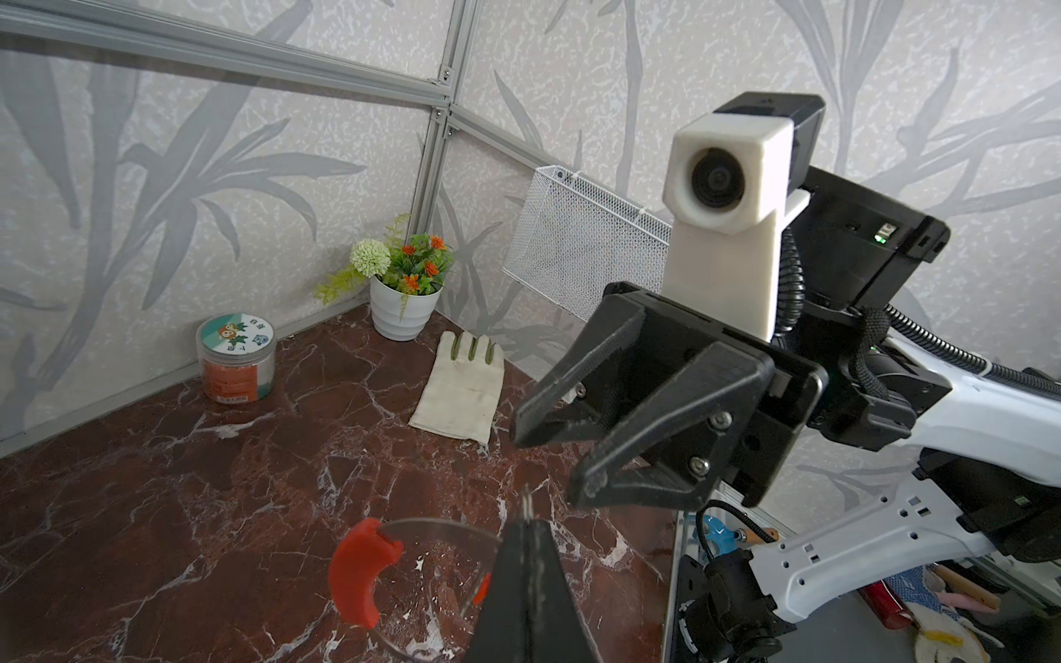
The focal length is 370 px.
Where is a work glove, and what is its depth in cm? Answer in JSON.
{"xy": [458, 390], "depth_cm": 67.0}
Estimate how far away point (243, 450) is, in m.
0.466
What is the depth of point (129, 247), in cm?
42.0
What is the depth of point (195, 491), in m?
0.417
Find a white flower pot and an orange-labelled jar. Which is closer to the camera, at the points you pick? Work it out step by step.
White flower pot: pixel (412, 309), depth ~ 65.9 cm
Orange-labelled jar: pixel (235, 359), depth ~ 46.5 cm
Compare the depths: 46.5 < 65.9
Answer: orange-labelled jar
